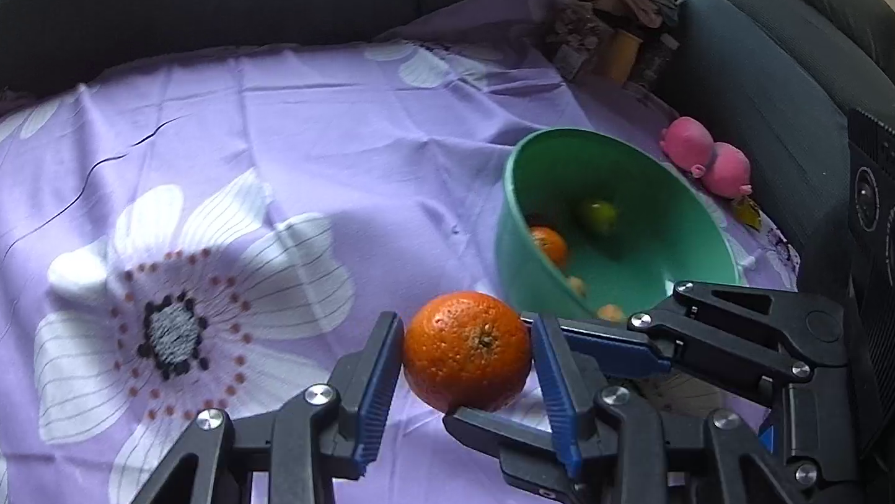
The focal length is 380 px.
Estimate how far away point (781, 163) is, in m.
0.55
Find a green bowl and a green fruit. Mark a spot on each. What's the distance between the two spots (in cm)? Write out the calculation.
Green bowl: at (665, 238), depth ≈ 32.6 cm
Green fruit: at (597, 215), depth ≈ 32.7 cm
Gap across the image ≈ 7.4 cm
Depth gap = 32.7 - 32.6 = 0.1 cm
Distance = √(gap across the image² + depth gap²) = √(7.4² + 0.1²) = 7.4 cm
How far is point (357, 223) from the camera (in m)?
0.24
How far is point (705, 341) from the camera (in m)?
0.10
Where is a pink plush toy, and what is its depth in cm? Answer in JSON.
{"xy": [721, 164], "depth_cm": 52.2}
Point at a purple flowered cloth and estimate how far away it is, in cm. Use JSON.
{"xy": [191, 232], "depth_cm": 19.2}
